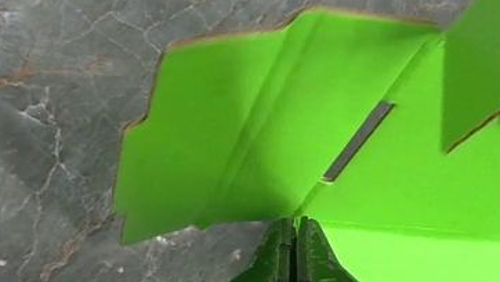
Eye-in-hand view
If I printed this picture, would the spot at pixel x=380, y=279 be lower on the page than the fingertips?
yes

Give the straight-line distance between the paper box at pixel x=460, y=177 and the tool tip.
4.8 centimetres

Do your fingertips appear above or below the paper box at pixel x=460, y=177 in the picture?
below

